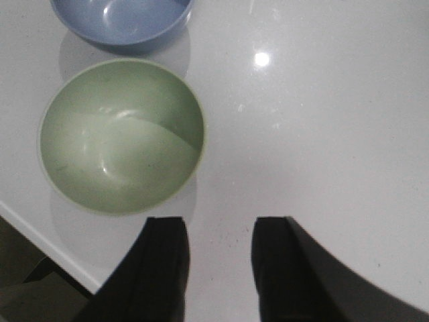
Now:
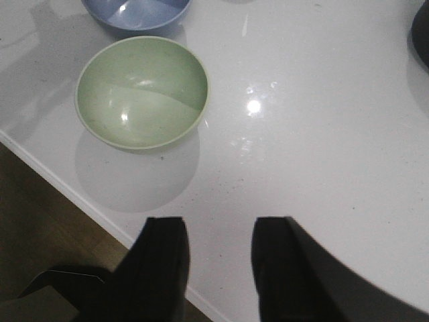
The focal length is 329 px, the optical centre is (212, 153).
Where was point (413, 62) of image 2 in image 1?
out of view
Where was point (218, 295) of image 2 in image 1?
out of view
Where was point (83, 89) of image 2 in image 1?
[49, 133]
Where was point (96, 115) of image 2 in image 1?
[69, 159]
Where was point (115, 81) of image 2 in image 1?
[91, 112]
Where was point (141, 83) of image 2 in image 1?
[123, 109]
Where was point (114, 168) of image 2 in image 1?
[96, 217]
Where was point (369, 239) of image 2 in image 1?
hidden
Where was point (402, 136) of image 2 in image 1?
out of view
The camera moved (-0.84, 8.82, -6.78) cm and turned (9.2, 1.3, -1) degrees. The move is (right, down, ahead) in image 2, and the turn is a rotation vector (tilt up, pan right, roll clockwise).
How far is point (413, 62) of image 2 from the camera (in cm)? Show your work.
Same point in image 1: out of view, so can't triangulate
Depth ≈ 42.6 cm
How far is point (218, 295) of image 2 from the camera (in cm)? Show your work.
Same point in image 1: out of view, so can't triangulate
Depth ≈ 31.1 cm
